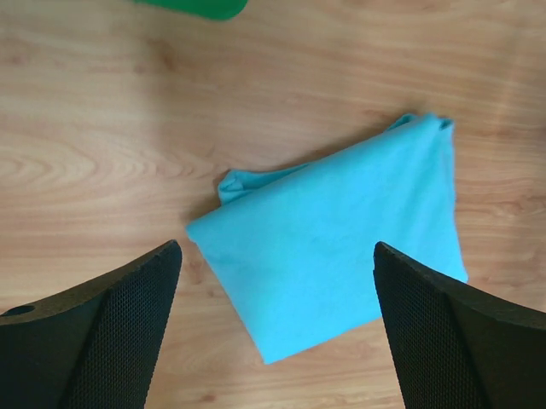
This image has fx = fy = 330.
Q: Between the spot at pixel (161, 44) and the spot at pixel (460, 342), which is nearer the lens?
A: Between the spot at pixel (460, 342) and the spot at pixel (161, 44), the one that comes first in depth is the spot at pixel (460, 342).
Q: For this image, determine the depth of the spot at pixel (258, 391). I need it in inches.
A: From where the picture was taken, the spot at pixel (258, 391) is about 15.3in away.
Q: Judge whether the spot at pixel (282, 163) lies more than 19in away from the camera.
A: No.
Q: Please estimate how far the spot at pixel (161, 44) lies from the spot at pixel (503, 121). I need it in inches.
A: In the real scene, the spot at pixel (161, 44) and the spot at pixel (503, 121) are separated by 13.1in, point to point.
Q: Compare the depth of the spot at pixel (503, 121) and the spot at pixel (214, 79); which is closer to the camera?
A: The nearer to the camera, of the spot at pixel (503, 121) and the spot at pixel (214, 79), is the spot at pixel (214, 79).
